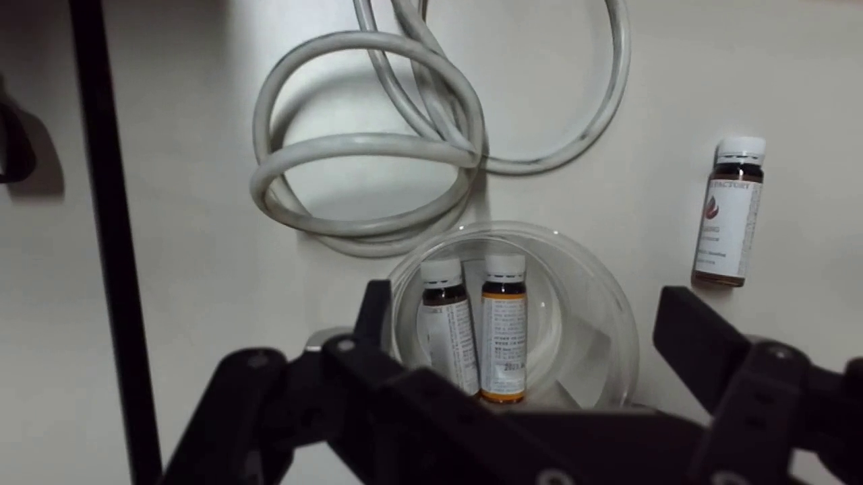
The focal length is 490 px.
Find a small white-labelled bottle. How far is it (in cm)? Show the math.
Location: (732, 199)
Edge pixels: (717, 284), (743, 136)
Apparent size = √((743 − 717)² + (284 − 136)²) = 150 px
Physical size ≈ 7.8 cm
Distance = focal length × physical size / apparent size = 490 × 7.8 / 150 = 25.5 cm
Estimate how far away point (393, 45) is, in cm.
23.1
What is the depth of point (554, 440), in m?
0.087
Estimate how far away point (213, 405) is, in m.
0.093
